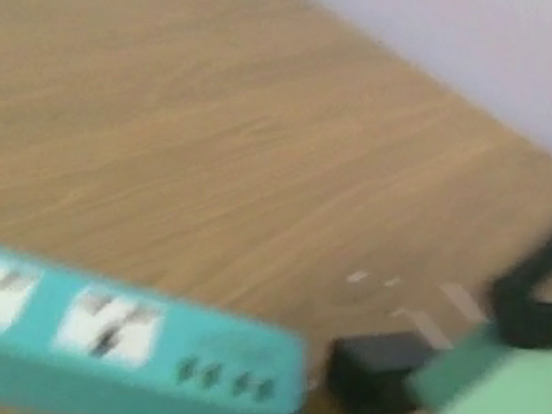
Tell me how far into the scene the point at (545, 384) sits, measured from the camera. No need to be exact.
7 in
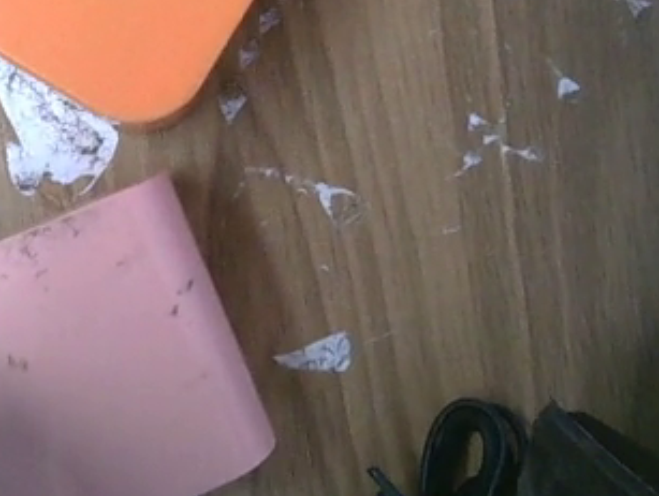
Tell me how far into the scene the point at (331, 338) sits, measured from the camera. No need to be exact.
6 in
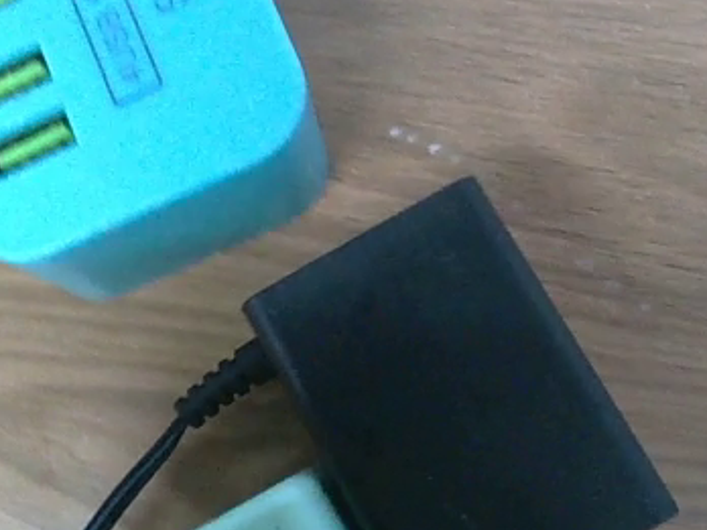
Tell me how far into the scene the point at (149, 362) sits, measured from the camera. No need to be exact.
5 in
